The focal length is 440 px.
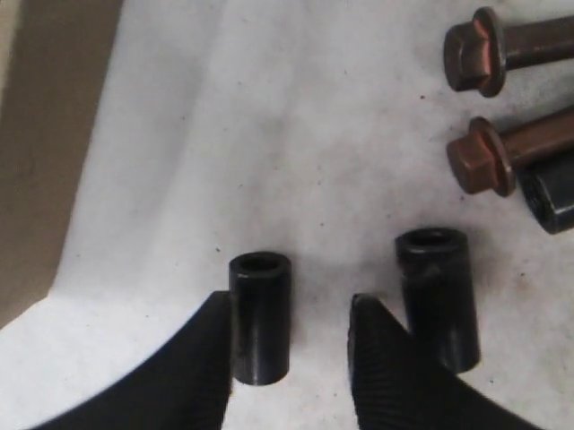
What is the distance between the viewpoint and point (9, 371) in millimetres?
164

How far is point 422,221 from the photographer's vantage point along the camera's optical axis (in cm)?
12.3

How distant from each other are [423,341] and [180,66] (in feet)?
0.329

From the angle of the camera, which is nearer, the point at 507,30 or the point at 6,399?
the point at 507,30

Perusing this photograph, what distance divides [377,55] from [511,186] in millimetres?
47

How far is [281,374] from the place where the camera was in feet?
0.418

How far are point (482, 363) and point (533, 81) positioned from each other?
0.079 metres

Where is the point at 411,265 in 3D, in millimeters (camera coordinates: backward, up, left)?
(-114, -18, -32)

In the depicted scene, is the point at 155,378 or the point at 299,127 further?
the point at 299,127

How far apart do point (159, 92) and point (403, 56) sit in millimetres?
69

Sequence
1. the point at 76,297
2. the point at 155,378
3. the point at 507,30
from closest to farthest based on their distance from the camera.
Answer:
the point at 155,378
the point at 507,30
the point at 76,297

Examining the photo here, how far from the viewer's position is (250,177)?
0.130 meters

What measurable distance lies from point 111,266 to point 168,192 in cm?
3.4

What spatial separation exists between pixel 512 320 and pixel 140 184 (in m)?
0.115

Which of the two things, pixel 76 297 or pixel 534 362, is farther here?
pixel 76 297

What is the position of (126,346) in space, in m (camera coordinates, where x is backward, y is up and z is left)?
(-0.152, -0.051, 0.055)

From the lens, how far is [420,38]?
0.371 ft

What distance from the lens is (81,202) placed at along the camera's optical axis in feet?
0.467

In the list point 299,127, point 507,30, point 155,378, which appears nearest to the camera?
point 155,378

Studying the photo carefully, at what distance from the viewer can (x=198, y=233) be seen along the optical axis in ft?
0.450

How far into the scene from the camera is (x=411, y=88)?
0.381ft

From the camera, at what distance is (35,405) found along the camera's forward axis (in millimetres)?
166

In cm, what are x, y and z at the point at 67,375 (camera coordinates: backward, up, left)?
(-15.9, -6.4, 7.8)
